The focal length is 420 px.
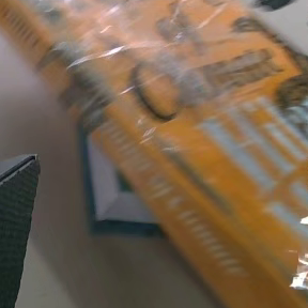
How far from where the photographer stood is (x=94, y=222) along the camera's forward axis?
0.185 meters

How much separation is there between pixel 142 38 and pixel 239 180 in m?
0.081

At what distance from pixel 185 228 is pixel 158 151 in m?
0.029

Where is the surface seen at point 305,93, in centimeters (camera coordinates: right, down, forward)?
(8.2, -3.3, 23.1)

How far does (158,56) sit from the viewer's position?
0.635ft

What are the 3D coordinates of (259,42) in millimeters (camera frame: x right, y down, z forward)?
(61, -65, 244)

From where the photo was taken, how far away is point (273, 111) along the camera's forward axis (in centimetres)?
20.8

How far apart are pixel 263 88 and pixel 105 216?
10.3 centimetres

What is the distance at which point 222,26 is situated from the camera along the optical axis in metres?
0.238

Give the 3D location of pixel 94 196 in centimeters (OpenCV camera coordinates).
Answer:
(-2.7, 1.9, 19.4)

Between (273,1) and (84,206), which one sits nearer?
(84,206)

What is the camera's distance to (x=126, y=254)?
182 millimetres

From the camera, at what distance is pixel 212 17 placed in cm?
23.9

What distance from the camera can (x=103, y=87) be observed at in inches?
6.41

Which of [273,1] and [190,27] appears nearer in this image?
[190,27]

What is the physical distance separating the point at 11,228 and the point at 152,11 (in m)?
0.163

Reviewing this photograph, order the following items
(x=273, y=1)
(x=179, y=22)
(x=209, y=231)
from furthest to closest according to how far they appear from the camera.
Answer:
1. (x=273, y=1)
2. (x=179, y=22)
3. (x=209, y=231)

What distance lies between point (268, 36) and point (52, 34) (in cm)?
14.0

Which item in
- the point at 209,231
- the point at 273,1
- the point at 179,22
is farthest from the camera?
the point at 273,1

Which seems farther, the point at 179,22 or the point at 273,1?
the point at 273,1

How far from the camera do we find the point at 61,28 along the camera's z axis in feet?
0.561

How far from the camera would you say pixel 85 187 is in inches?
7.69

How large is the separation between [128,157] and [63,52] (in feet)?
0.159
